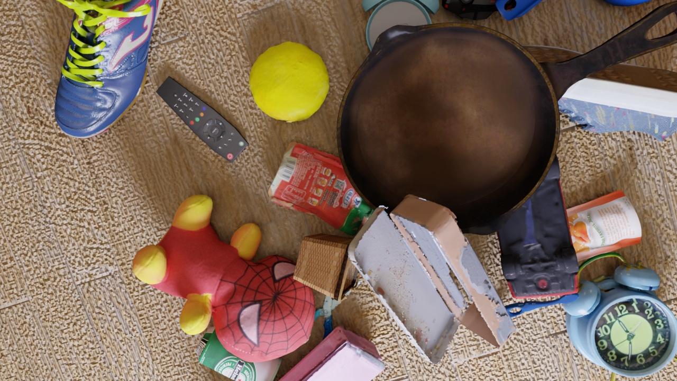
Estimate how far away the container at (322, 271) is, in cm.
56.7
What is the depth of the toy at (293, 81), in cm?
57.2
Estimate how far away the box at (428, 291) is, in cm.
53.6
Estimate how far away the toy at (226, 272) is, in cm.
57.4
